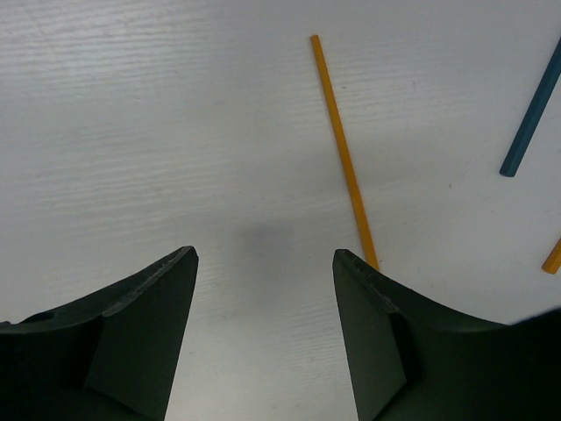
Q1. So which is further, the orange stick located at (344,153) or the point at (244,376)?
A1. the point at (244,376)

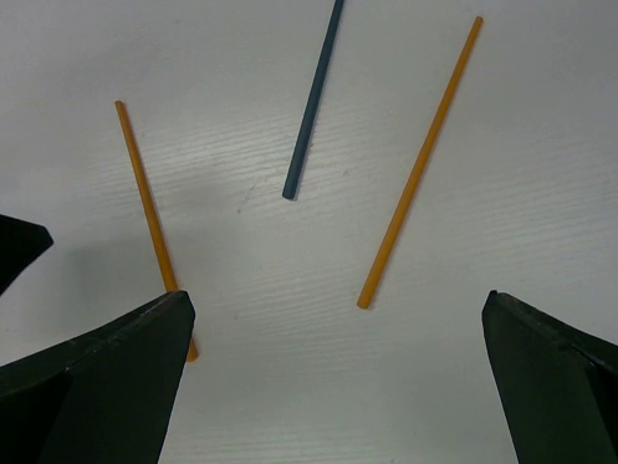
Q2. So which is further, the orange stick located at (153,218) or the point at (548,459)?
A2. the orange stick located at (153,218)

